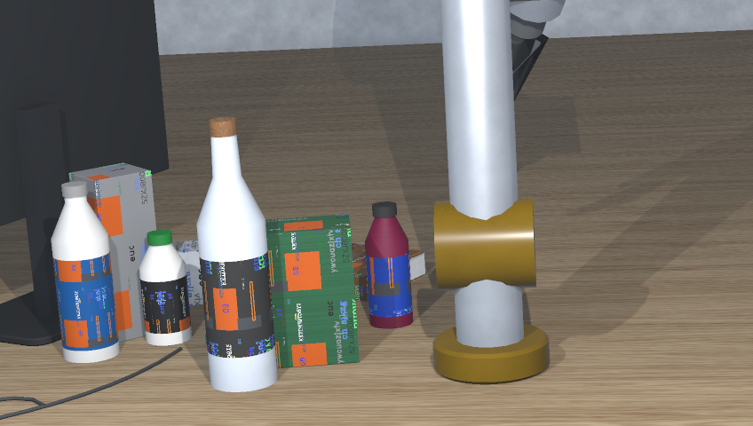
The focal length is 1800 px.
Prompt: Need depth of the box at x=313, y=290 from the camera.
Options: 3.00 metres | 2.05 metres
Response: 2.05 metres

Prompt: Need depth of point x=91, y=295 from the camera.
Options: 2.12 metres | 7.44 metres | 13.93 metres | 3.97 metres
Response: 2.12 metres

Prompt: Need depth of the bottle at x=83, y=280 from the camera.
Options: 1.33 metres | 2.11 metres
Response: 2.11 metres

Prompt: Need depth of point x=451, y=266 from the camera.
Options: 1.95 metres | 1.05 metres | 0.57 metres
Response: 1.95 metres

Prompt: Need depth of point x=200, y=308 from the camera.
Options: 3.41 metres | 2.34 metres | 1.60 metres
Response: 2.34 metres

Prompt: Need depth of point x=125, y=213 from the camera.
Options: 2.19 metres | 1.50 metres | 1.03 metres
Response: 2.19 metres

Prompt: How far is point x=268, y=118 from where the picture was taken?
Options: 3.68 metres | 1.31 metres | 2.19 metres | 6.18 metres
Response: 3.68 metres

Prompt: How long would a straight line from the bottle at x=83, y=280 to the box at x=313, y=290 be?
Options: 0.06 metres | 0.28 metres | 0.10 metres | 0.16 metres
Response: 0.28 metres

